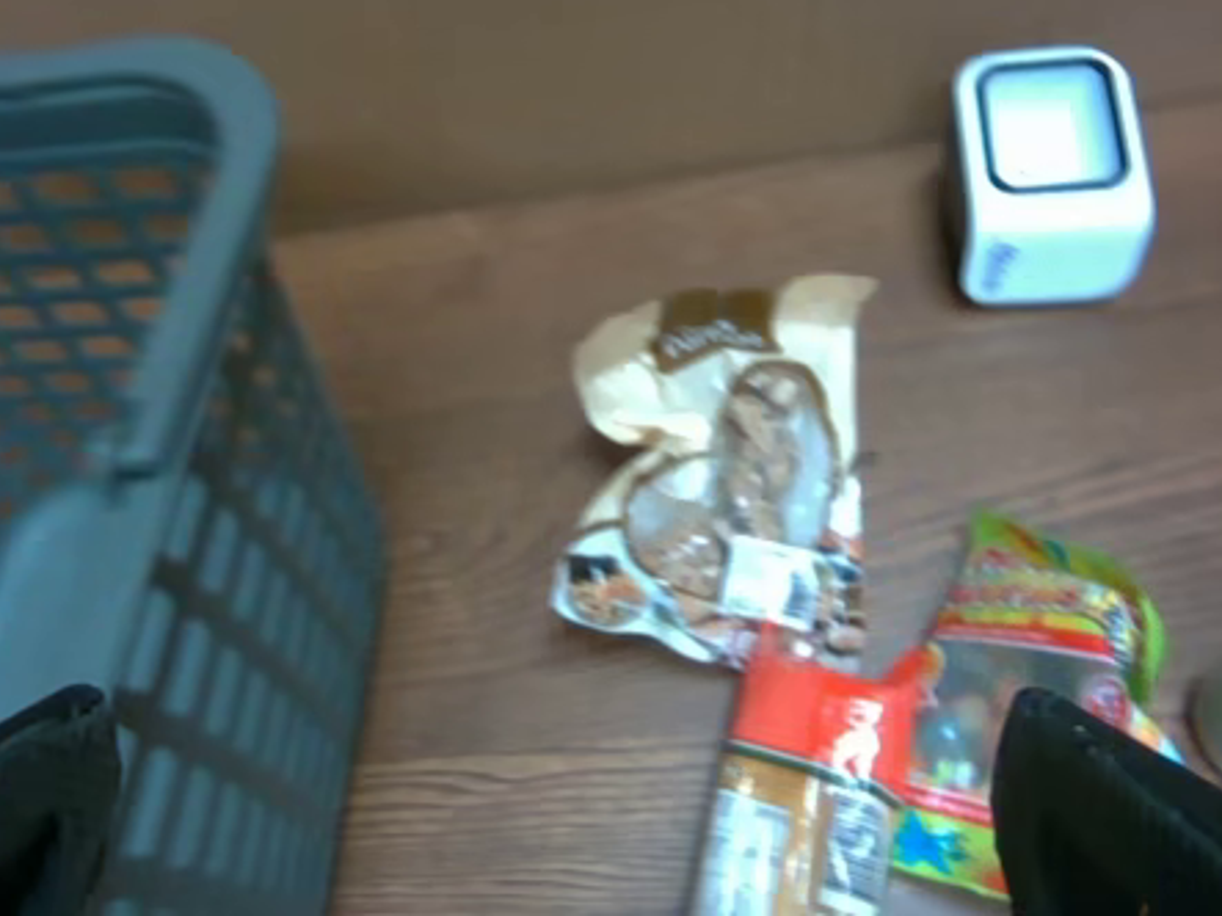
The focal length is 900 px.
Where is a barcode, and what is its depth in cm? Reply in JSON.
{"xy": [746, 842], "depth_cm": 35.6}
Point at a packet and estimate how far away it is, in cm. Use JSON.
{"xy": [715, 544], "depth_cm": 43.0}
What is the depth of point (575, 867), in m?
0.401
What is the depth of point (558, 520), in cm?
49.6
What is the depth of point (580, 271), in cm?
59.2
